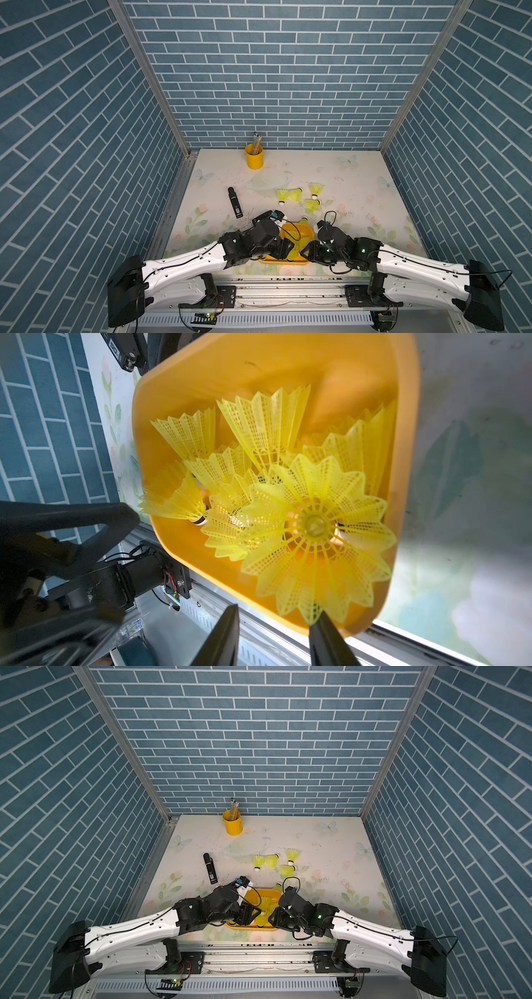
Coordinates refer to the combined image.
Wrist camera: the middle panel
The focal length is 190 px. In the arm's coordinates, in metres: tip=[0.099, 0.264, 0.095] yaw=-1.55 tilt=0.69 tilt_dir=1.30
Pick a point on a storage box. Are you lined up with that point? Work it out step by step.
Storage box: pixel (259, 358)
Spot straight below the gripper: (330, 544)
Error right in the picture: about -0.043 m
Error up in the picture: about 0.126 m
Picture right, in the arm's axes = (cos(yaw), sin(yaw)) = (cos(-1.55), sin(-1.55)) = (0.021, -1.000)
Picture up, in the arm's axes = (-sin(yaw), cos(yaw)) = (1.000, 0.021)
Move = error right * picture right + error up * picture up = -0.043 * (0.021, -1.000) + 0.126 * (1.000, 0.021) = (0.125, 0.046) m
Goal = tip + move = (0.099, 0.264) + (0.125, 0.046) = (0.224, 0.310) m
Length of the move = sqrt(0.125^2 + 0.046^2) = 0.133 m
Lined up (within 0.02 m)? 0.133 >= 0.02, so no
